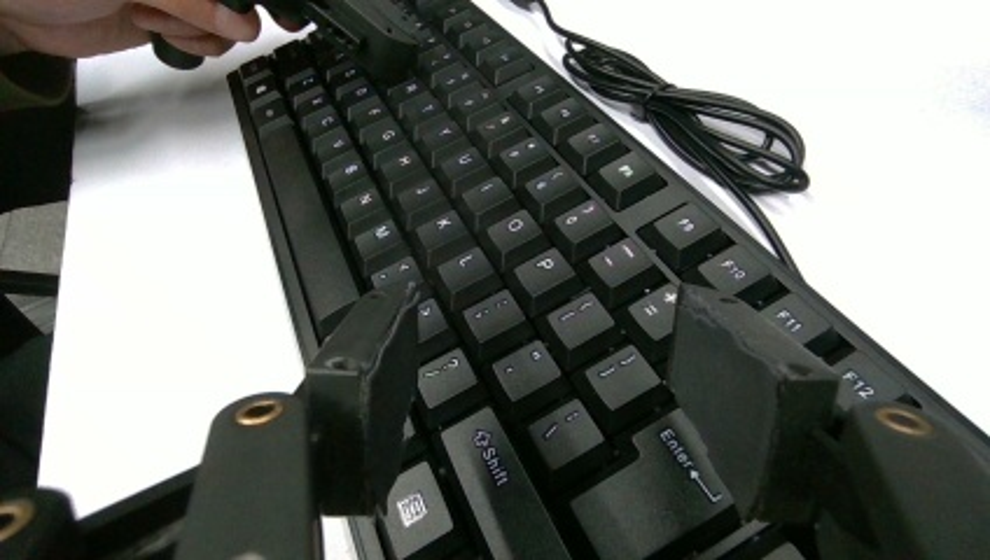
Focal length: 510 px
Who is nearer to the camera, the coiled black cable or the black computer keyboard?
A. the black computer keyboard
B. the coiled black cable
A
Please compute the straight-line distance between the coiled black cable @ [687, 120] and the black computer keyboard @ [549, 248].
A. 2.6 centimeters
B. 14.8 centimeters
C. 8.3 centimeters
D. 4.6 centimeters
C
